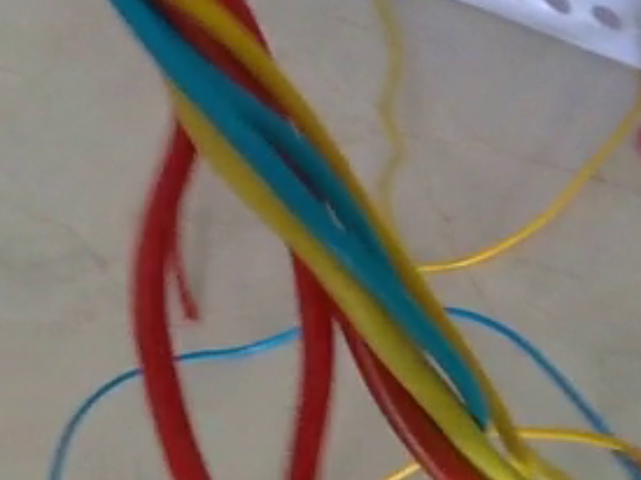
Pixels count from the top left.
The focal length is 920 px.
Please report the distance between the lens and point (255, 450). In mm, please. Its depth is about 229 millimeters.
Please report the distance between the lens and point (250, 171). In mm, please. Its depth is about 83 millimeters.
Please report the distance between the lens and point (530, 133). In mm, please. Its depth is about 248 millimeters.
Please report the distance between the lens and point (474, 222). In mm, please. Its depth is about 240 millimeters.
Please report the distance between the lens and point (5, 224). In mm, please. Its depth is about 309 millimeters.
Please report the distance between the lens and point (61, 40). In mm, please. Its depth is about 351 millimeters.
Tell me how far it is between point (474, 222) and point (255, 450). In mm, please. About 81 millimeters.
